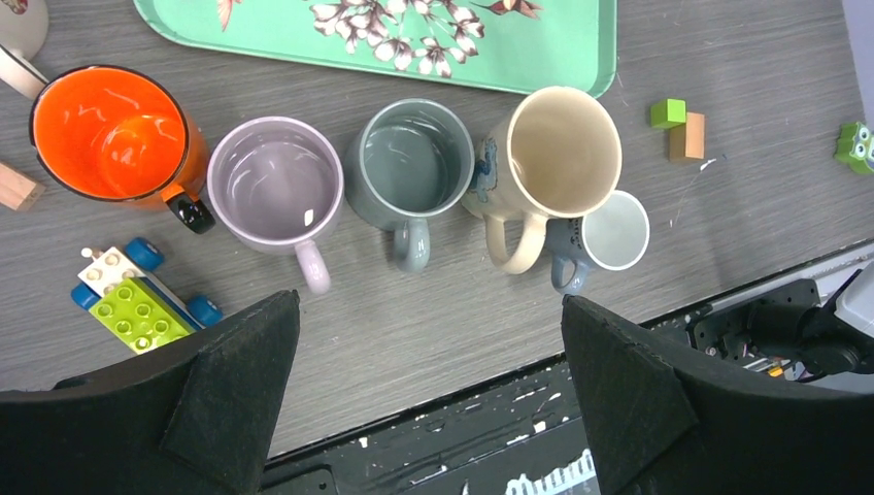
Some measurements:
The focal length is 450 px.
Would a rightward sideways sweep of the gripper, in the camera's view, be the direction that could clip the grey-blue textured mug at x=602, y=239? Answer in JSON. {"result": "yes"}
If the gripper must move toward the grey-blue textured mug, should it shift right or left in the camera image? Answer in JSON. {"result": "right"}
